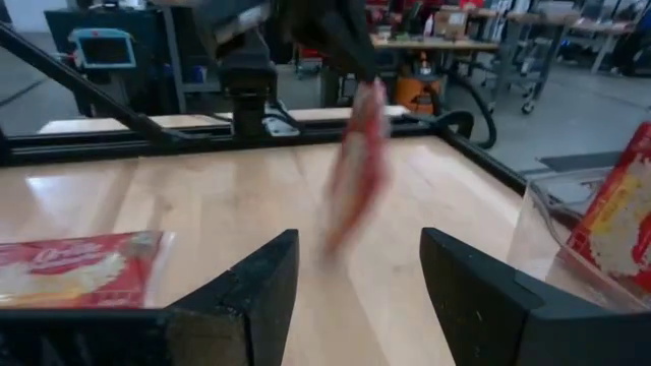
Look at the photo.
> To line up with the popcorn bag seen at (608, 240), should the gripper slide right or left?
right
> The popcorn bag seen at (608, 240) is where the red Orville packet seen at (79, 272) has to end up. Which way does it move, left or right?
right
> Hey, if I want the gripper to line up with the popcorn bag seen at (608, 240), should it head down or up in the picture?
down
